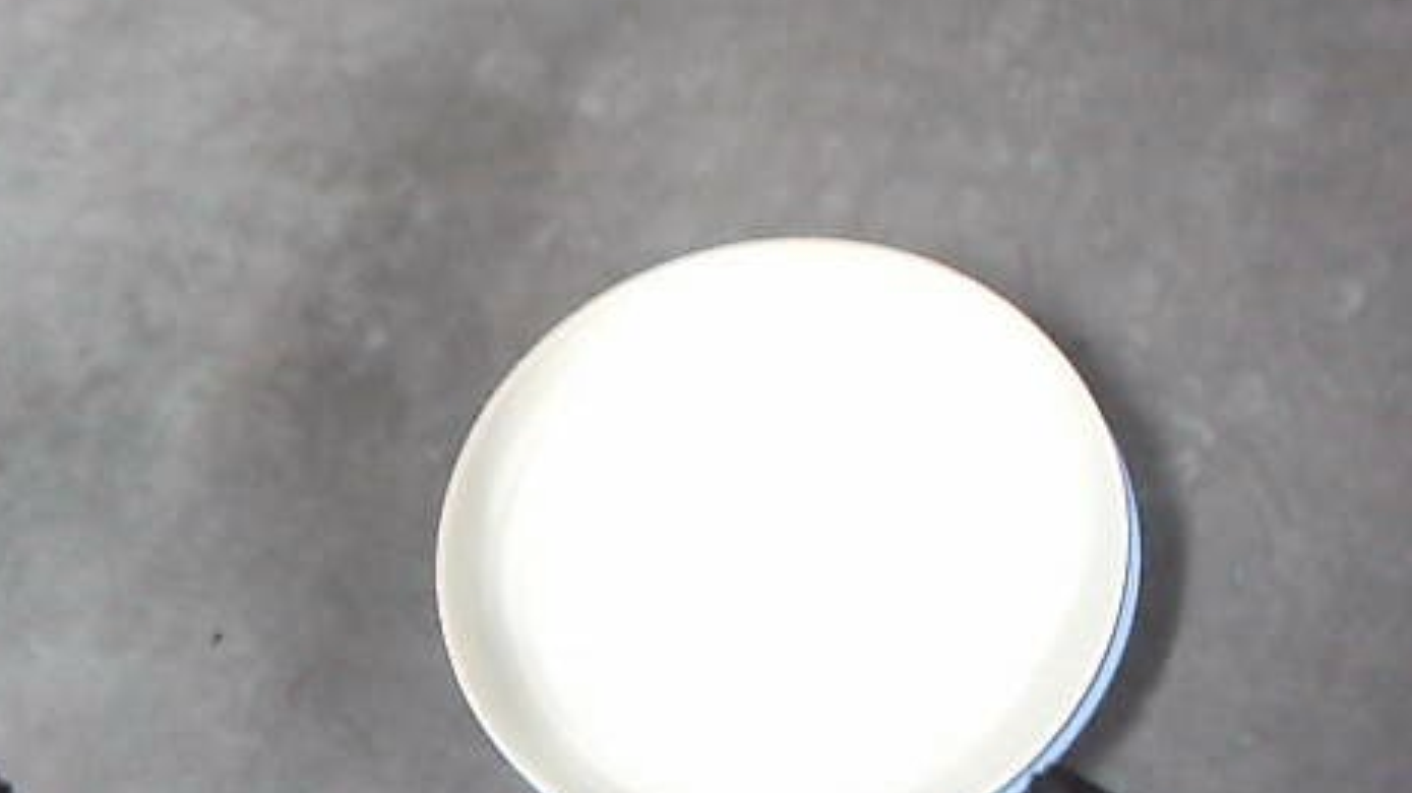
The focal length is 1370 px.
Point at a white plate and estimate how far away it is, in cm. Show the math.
Pixel: (788, 520)
Opposite edges: (437, 561), (1136, 561)
Apparent size = 1136 - 437 = 699 px
True size ≈ 20.9 cm
Depth = focal length × true size / apparent size = 1370 × 20.9 / 699 = 41.0 cm
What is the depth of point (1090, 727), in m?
0.38
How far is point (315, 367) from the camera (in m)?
0.55
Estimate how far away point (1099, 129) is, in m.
0.47
